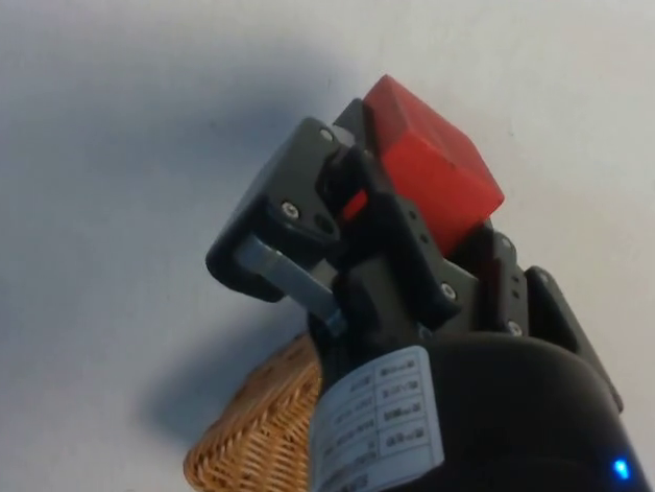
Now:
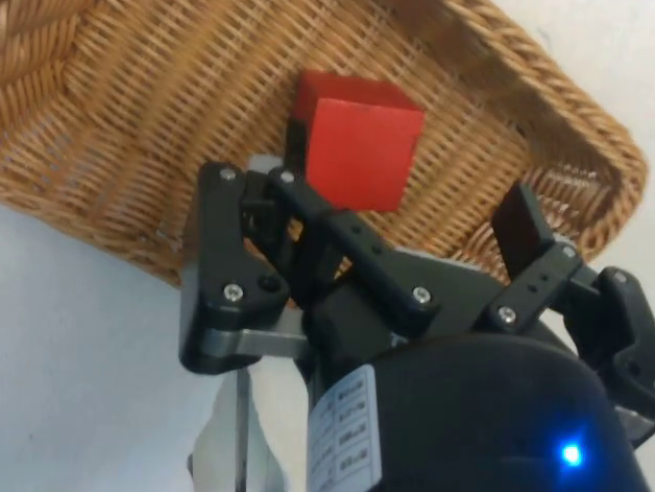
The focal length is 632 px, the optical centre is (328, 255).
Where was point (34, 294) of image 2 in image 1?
out of view
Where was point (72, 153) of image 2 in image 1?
[247, 450]
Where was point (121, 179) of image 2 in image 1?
[272, 463]
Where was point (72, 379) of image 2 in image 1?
out of view
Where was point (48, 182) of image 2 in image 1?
[235, 480]
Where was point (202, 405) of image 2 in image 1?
out of view
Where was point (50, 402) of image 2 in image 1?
out of view
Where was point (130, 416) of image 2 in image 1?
out of view
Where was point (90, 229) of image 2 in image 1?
out of view
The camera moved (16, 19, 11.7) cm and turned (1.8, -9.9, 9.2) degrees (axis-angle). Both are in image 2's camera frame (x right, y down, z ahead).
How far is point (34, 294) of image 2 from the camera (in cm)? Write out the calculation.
In image 1: out of view, so can't triangulate
Depth by eye ≈ 36.9 cm
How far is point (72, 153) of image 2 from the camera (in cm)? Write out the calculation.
In image 1: (247, 450)
Lens distortion: small
Without the rotation = (247, 450) rotated by (-1.8, 9.9, -9.2) degrees = (390, 473)
Parallax in y = 473 − 153 = 320 px
Pixels from centre = 473 − 255 = 218 px
Depth = (focal length × move down − pixels from centre × move ahead) / parallax = (632 × 19 − 218 × 11.7) / 320 = (12008 − 2550.6) / 320 = 9457.4 / 320 = 29.6 cm
